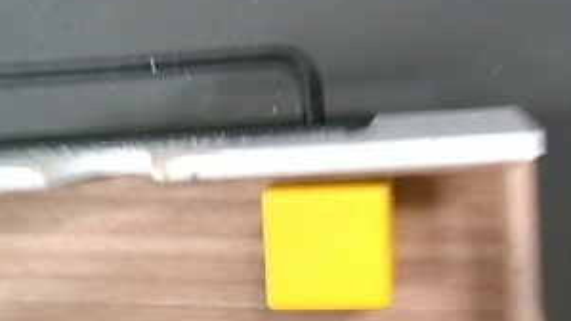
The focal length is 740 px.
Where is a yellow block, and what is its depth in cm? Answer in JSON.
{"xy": [327, 230], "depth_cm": 28.5}
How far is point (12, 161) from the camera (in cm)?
27.3
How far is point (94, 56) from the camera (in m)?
0.444
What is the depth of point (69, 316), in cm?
33.8
